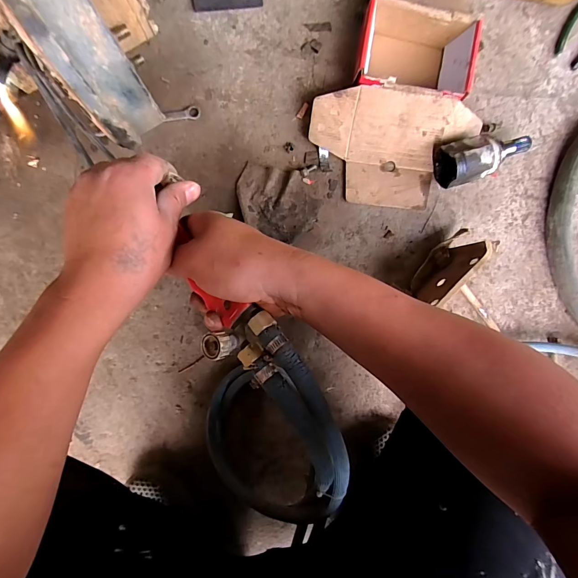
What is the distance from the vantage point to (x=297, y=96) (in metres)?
0.624

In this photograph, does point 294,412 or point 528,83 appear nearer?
point 294,412

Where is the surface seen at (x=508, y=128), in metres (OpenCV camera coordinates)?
(0.404, -0.295, 0.641)

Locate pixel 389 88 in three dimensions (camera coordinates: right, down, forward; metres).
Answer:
(0.164, -0.327, 0.569)

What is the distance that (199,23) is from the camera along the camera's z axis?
61.3cm

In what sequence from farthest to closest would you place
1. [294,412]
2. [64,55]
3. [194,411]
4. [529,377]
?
[194,411] → [64,55] → [294,412] → [529,377]

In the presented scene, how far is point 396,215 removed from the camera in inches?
25.26

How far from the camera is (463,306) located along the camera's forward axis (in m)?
0.637

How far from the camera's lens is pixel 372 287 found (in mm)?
245

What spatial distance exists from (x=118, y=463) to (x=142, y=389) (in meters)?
0.139

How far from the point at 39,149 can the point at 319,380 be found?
63.2 centimetres

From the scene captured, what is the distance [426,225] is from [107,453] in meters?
0.713

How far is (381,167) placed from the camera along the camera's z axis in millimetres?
636

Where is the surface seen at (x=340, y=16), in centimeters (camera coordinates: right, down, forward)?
(9.1, -48.4, 62.3)

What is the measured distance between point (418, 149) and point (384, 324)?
0.505 meters

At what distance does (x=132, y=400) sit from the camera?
61.3 cm

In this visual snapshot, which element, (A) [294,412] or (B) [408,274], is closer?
(A) [294,412]

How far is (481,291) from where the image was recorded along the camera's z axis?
644 millimetres

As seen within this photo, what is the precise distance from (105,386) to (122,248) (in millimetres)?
476

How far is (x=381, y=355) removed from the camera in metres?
0.245

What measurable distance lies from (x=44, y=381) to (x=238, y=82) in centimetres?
59.1

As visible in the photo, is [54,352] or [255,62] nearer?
[54,352]

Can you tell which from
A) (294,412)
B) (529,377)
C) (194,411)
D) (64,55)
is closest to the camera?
(529,377)
